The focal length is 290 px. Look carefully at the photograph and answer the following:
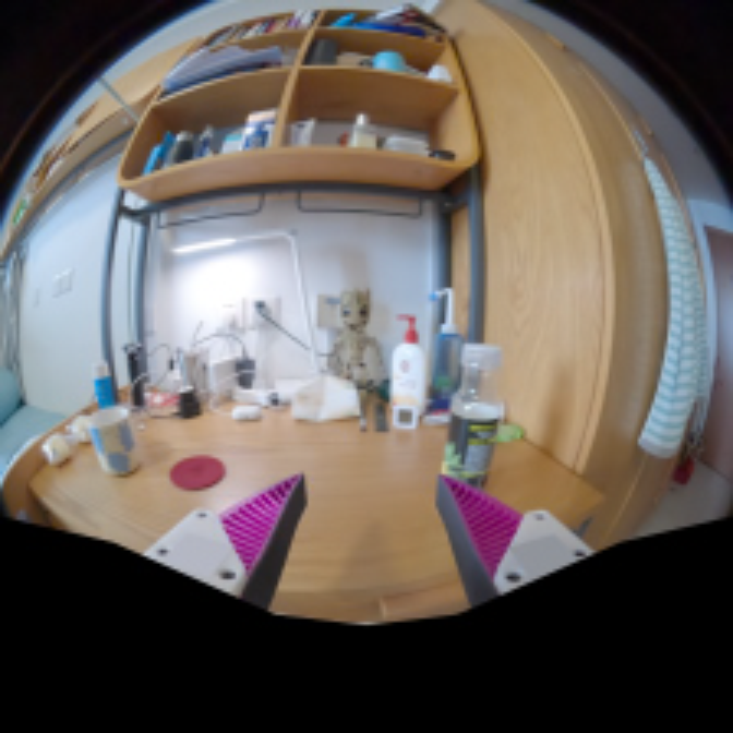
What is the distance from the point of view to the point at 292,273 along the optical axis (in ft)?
2.303

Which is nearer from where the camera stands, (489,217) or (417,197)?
(489,217)

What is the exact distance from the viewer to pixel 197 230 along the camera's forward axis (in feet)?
2.049

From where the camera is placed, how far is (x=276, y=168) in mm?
473

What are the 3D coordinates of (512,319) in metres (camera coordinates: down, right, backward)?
(-0.087, 0.274, -0.492)

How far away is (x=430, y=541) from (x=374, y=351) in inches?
17.96

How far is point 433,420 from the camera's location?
531 millimetres

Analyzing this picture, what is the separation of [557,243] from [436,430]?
0.389 meters

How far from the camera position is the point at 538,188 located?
35.2 cm

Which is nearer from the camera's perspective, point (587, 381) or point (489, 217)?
point (587, 381)

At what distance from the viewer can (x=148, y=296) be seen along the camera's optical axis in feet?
2.046

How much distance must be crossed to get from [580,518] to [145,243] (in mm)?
1081

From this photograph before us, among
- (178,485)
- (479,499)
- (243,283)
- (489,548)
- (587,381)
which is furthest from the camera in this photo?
(243,283)

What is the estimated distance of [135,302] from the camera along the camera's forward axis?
1.927 ft

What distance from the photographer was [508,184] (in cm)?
42.6

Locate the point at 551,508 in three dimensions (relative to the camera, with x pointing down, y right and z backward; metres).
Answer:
(0.173, 0.220, -0.256)

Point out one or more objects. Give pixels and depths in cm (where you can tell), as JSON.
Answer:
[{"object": "white pump dispenser", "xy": [410, 377], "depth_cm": 54.4}, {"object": "clear bottle", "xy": [479, 430]}, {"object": "red disc", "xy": [197, 472], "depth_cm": 32.5}, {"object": "cup", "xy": [116, 440]}]

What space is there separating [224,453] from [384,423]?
293 millimetres
